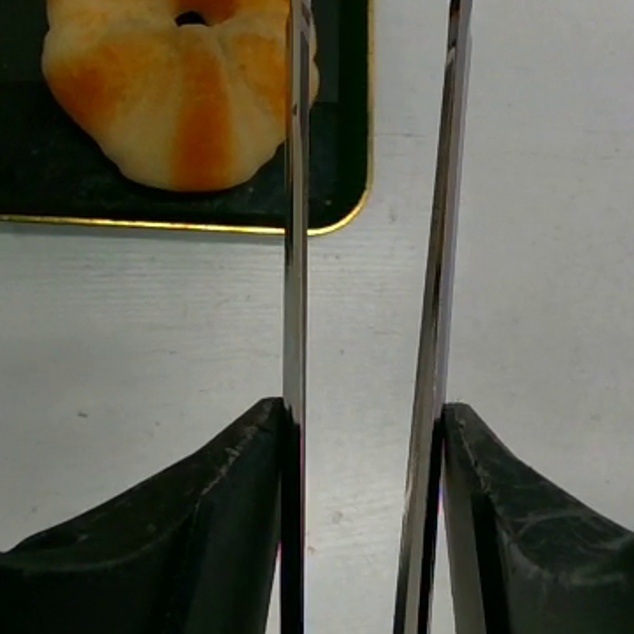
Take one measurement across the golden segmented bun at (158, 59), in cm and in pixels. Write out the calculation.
Real size: about 9.1 cm
Edge pixels: (42, 58), (285, 62)
Size in the image = sqrt((285 - 42)^2 + (62 - 58)^2) = 243 px
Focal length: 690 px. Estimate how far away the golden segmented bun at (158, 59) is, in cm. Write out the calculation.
Distance = focal length * real size / size in the image = 690 * 9.1 / 243 = 25.8 cm
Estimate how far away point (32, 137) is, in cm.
28.1
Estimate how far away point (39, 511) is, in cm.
28.8
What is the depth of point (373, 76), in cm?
31.6
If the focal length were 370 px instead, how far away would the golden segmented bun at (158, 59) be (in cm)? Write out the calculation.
Distance = focal length * real size / size in the image = 370 * 9.1 / 243 = 13.9 cm
